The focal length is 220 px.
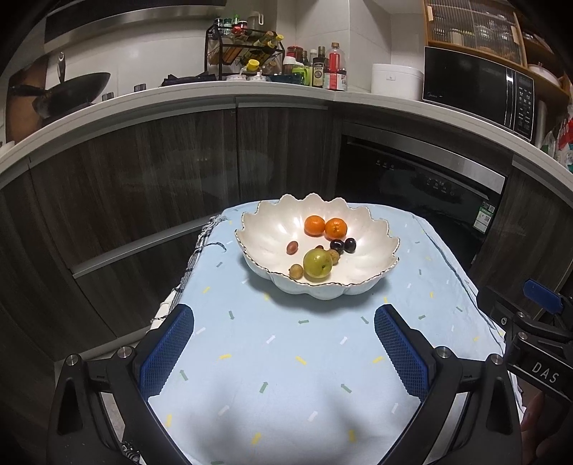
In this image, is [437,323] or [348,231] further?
[348,231]

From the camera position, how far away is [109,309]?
529 mm

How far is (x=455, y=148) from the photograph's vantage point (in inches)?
16.63

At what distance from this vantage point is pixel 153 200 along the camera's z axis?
0.504 metres

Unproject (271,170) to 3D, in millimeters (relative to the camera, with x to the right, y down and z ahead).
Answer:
(-40, -239, 694)

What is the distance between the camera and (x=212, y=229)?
18.60 inches

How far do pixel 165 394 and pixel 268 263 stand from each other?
10.47 inches

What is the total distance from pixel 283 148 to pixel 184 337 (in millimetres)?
686

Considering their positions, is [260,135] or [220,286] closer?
[220,286]

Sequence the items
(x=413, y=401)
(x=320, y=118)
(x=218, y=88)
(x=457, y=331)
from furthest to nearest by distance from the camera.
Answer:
1. (x=320, y=118)
2. (x=218, y=88)
3. (x=457, y=331)
4. (x=413, y=401)

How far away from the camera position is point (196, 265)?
0.374 meters

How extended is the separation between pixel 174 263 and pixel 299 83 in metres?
0.781

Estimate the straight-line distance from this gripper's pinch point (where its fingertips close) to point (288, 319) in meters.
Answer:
0.185

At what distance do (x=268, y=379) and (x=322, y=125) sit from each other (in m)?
0.788

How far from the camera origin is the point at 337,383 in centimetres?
21.6

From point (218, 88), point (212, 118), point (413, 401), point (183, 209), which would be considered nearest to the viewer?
point (413, 401)

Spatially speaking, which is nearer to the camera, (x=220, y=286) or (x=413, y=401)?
(x=413, y=401)

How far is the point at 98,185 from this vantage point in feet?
1.249

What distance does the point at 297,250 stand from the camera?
41.8 cm

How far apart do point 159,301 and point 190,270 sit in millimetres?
404

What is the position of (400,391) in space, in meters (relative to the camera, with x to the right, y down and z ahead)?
(0.143, 0.181, 0.194)

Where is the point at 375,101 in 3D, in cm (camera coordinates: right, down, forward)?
(28.8, -44.2, 53.8)

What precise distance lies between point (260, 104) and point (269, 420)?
69.8 centimetres

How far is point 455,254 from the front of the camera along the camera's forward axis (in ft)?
1.734

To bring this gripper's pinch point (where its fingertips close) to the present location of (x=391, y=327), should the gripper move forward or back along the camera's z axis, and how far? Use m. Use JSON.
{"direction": "back", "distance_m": 0.043}

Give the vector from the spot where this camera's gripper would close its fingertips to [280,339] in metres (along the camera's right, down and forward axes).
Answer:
(-0.003, 0.092, 0.141)

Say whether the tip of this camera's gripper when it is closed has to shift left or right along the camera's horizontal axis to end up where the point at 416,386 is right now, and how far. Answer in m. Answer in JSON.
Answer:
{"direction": "right", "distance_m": 0.051}
